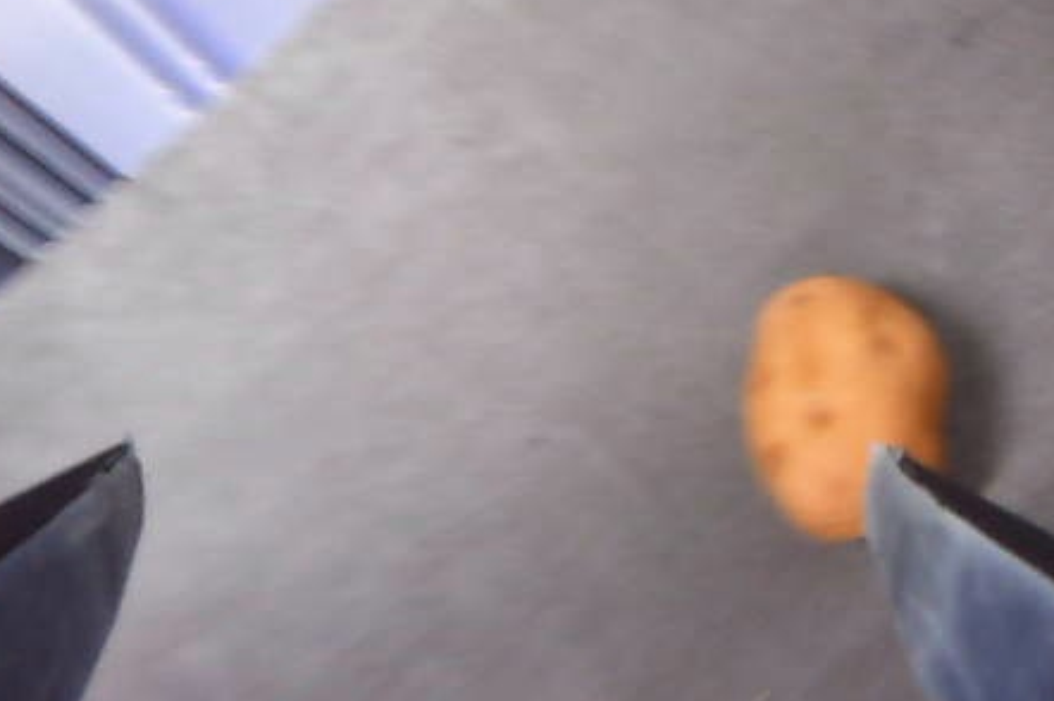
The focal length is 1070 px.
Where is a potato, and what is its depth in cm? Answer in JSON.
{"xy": [850, 363], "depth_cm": 33.5}
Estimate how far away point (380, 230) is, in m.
0.515
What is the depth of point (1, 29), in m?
1.153
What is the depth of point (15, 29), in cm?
115.9
